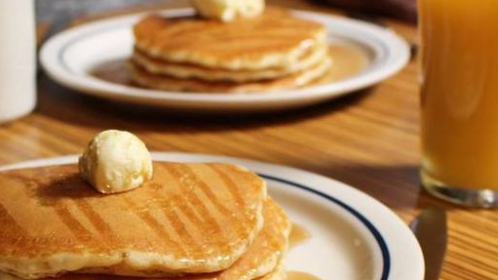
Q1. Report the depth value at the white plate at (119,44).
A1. ~1.042 m

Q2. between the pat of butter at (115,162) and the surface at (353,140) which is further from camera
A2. the surface at (353,140)

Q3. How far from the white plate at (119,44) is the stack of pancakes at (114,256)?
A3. ~0.496 m

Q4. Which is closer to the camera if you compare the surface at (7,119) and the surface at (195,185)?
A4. the surface at (195,185)

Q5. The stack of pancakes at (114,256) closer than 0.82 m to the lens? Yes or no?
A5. yes

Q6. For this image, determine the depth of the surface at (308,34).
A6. ~0.921 m

